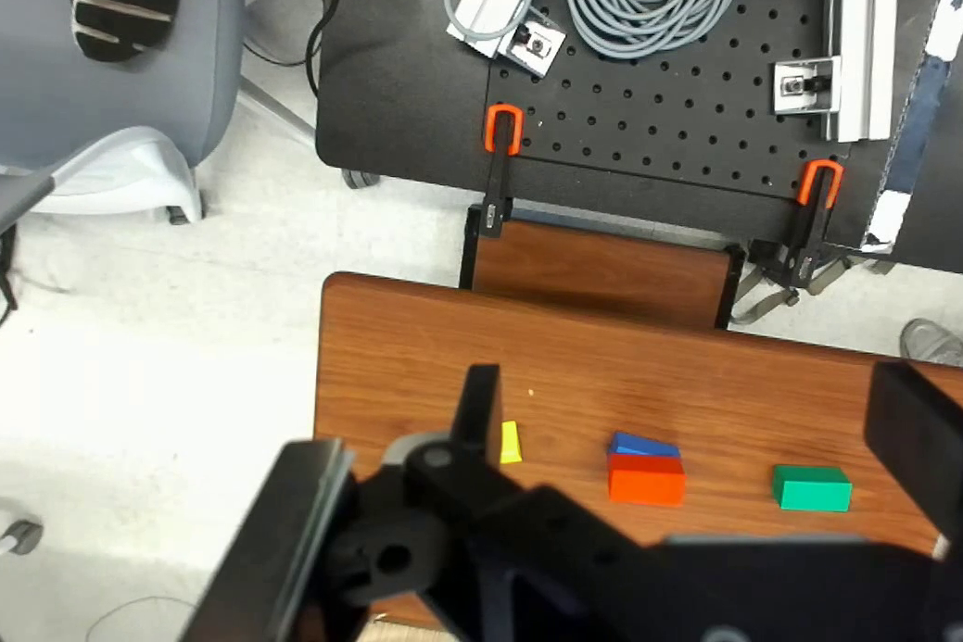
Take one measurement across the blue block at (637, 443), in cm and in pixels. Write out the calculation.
Real span ≈ 5.9 cm
Edges: (612, 442), (676, 446)
Span in the image = √((676 − 612)² + (446 − 442)²) = 64 px
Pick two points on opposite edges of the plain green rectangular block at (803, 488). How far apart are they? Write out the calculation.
Real span ≈ 6.7 cm
Edges: (772, 487), (851, 490)
Span in the image = √((851 − 772)² + (490 − 487)²) = 79 px
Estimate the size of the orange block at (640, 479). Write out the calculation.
Real span ≈ 6.5 cm
Edges: (608, 477), (684, 482)
Span in the image = √((684 − 608)² + (482 − 477)²) = 76 px
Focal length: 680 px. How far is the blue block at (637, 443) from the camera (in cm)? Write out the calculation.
Depth = focal length × real span / span in the image = 680 × 5.9 / 64 = 62.7 cm
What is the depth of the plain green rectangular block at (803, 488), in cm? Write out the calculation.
Depth = focal length × real span / span in the image = 680 × 6.7 / 79 = 57.7 cm
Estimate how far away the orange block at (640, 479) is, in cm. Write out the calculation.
Depth = focal length × real span / span in the image = 680 × 6.5 / 76 = 58.2 cm
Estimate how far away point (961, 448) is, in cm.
12.5
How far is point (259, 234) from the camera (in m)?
1.360
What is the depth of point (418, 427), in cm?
61.7
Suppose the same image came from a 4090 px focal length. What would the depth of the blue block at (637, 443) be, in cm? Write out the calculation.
Depth = focal length × real span / span in the image = 4090 × 5.9 / 64 = 377.0 cm
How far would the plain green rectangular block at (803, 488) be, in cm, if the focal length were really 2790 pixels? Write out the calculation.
Depth = focal length × real span / span in the image = 2790 × 6.7 / 79 = 236.6 cm
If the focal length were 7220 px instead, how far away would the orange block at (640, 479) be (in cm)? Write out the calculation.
Depth = focal length × real span / span in the image = 7220 × 6.5 / 76 = 617.5 cm
